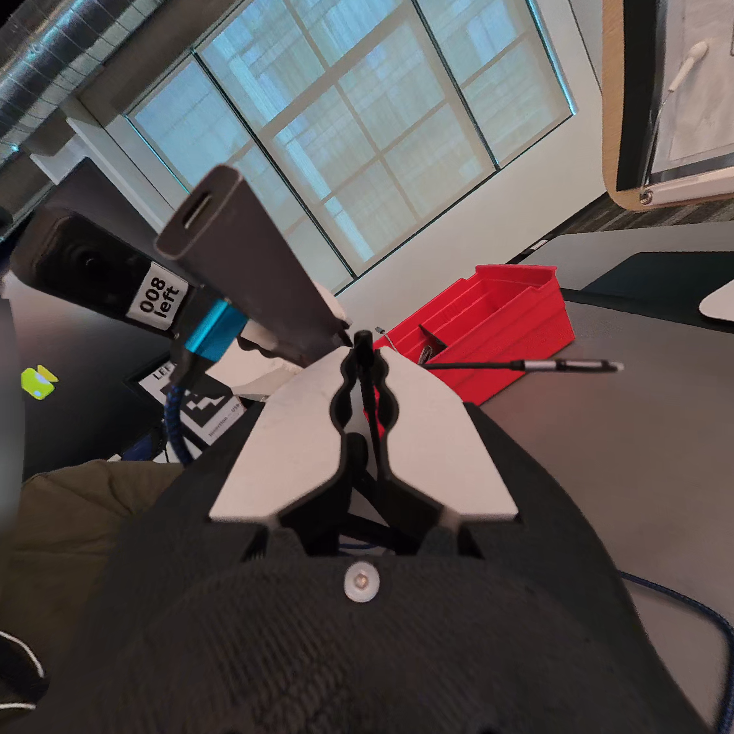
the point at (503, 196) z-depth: 2.7 m
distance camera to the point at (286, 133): 2.5 m
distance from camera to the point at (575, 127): 2.6 m
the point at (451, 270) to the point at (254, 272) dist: 3.0 m
